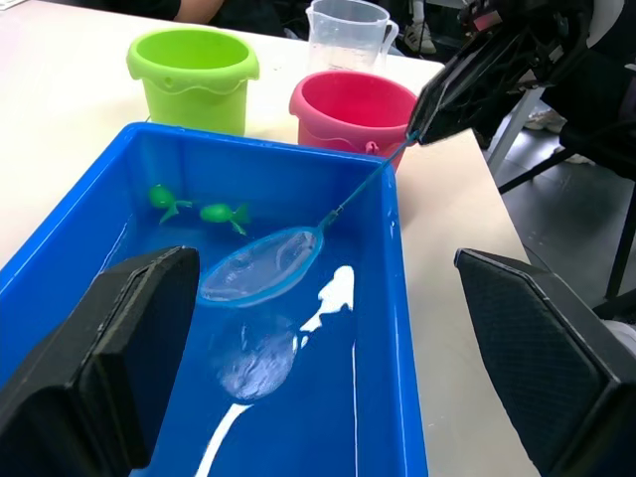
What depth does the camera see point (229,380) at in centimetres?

21.5cm

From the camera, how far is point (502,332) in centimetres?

7.9cm

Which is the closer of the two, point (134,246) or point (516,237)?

point (134,246)

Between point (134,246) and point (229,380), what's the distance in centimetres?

12.0cm

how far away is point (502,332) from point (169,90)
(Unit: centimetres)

30.1cm

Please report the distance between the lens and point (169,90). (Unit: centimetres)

30.2cm

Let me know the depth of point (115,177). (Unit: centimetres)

24.6cm

